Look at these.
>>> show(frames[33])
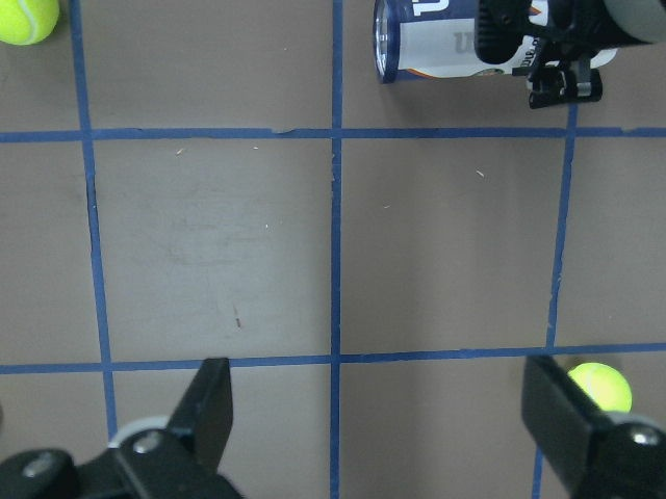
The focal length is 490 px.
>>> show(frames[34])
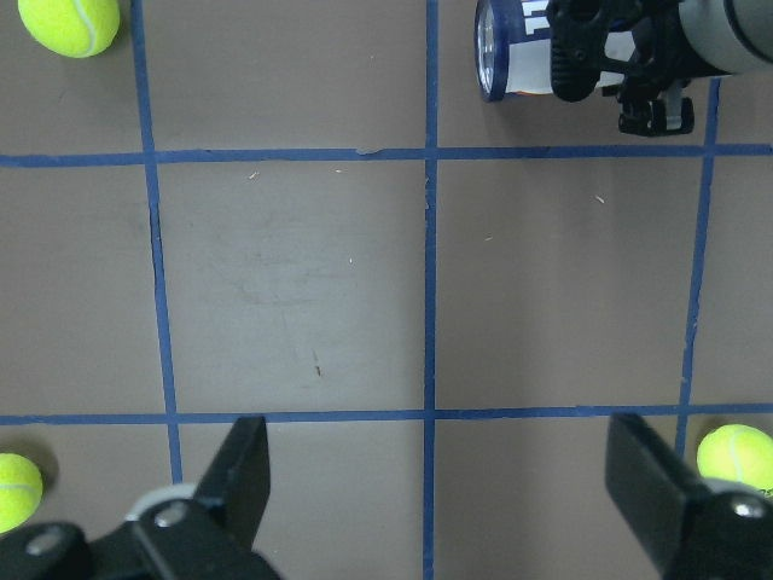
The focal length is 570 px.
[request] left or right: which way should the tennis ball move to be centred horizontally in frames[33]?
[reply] Left
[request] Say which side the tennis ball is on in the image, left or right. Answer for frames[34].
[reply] Left
